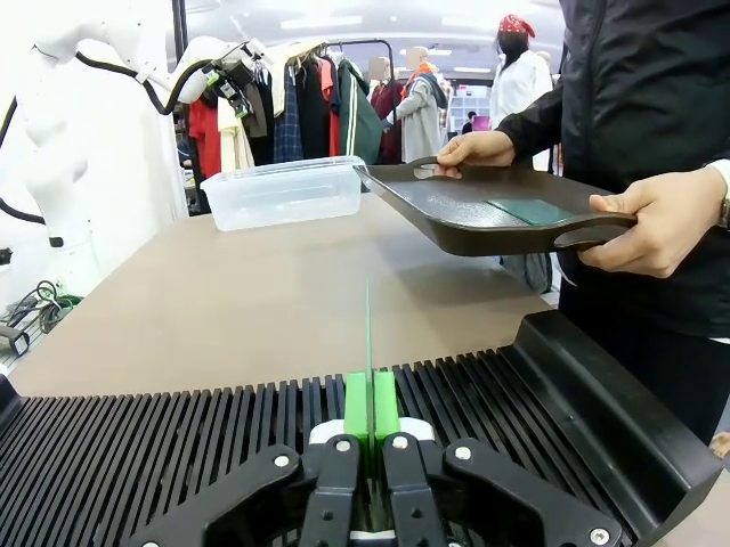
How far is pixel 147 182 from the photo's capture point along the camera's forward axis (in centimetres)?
174.6

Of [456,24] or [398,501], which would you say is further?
[456,24]

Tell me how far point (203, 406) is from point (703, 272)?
0.508m

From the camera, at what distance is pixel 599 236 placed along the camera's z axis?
305 millimetres

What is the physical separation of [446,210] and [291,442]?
33.9cm

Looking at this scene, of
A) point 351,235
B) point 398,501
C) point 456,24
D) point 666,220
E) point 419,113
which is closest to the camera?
point 398,501

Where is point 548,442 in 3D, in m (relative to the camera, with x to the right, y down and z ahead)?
(0.099, 0.087, 0.198)

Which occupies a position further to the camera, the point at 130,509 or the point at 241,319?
the point at 241,319

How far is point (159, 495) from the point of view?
0.181 metres

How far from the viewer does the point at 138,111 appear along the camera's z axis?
162.4 cm

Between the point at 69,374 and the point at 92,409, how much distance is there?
0.320 feet

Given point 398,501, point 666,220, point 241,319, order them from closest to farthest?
1. point 398,501
2. point 666,220
3. point 241,319

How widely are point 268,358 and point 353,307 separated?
11.3 cm

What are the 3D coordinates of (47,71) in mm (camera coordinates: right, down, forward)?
(-725, -482, 638)

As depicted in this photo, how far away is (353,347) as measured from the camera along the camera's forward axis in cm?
33.0

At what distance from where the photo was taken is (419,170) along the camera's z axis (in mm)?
646

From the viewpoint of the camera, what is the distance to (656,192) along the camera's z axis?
27.5cm

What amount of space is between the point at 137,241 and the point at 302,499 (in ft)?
6.785

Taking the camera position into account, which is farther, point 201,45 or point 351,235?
point 201,45

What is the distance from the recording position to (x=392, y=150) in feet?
10.985

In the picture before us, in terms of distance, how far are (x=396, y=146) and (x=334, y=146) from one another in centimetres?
160.6

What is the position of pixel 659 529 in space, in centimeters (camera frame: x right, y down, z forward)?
(13.8, 11.6, 13.1)

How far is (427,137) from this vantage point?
3.124m
